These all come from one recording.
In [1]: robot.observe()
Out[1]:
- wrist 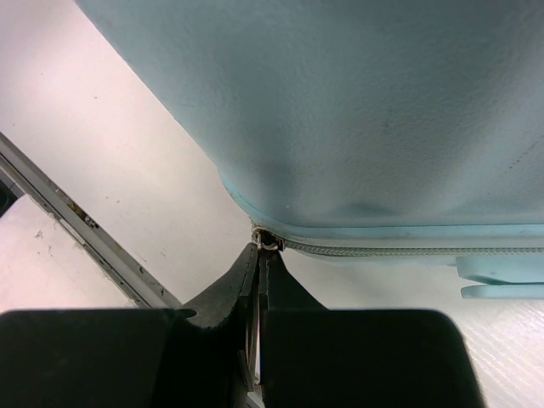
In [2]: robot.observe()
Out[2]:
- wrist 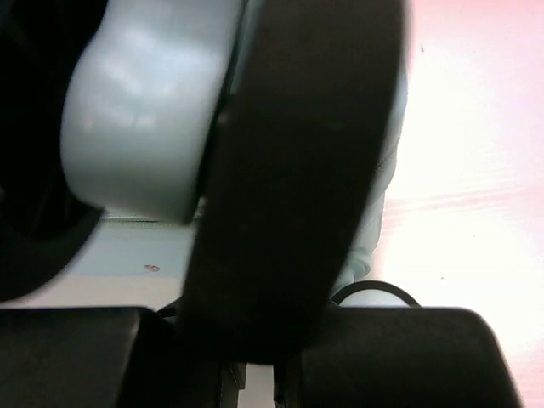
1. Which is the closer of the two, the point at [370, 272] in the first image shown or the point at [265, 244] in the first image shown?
point at [265, 244] in the first image shown
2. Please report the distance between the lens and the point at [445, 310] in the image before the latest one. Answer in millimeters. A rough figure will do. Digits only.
215
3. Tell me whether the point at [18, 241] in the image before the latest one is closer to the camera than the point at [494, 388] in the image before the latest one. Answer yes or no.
No.
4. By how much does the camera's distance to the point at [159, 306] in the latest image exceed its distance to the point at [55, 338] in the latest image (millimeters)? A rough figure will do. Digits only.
210
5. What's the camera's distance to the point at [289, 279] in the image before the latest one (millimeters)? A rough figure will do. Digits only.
100
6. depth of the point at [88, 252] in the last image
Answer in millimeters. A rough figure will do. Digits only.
285
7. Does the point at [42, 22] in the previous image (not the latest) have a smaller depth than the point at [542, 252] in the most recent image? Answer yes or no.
No.
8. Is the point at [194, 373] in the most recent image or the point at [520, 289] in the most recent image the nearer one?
point at [194, 373] in the most recent image
